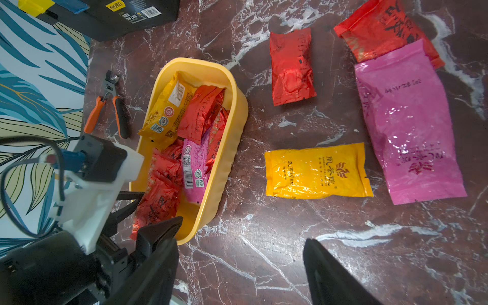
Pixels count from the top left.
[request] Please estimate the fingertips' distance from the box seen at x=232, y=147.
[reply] Approximately 16.5cm.
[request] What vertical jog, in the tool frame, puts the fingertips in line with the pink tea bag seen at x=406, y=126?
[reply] Move 3.5cm up.
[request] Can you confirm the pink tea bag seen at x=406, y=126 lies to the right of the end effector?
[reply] Yes
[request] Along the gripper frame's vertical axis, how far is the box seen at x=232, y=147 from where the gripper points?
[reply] You'd move 2.1cm down.
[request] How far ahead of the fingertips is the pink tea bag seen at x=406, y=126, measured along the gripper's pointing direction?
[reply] About 8.9cm, forward only.
